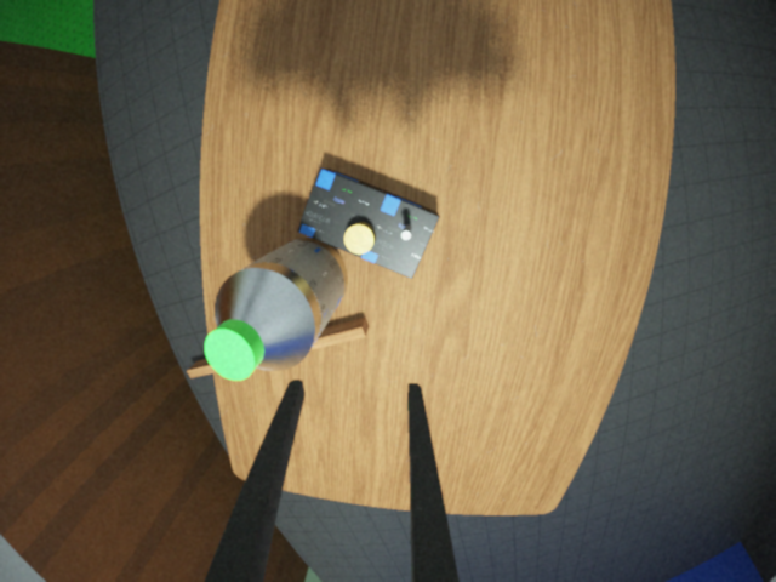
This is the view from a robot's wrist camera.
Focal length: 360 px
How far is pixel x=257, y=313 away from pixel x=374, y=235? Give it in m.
0.102

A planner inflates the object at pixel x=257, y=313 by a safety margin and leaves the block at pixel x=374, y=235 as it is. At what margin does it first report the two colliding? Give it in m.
0.008

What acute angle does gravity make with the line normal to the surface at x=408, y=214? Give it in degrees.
0

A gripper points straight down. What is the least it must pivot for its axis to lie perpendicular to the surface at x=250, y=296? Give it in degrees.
53

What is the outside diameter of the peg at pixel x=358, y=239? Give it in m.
0.020

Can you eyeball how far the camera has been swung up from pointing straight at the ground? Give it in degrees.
19

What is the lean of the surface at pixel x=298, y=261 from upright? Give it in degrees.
0

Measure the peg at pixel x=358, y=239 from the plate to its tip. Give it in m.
0.013

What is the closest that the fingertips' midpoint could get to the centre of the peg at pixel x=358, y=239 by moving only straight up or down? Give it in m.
0.029

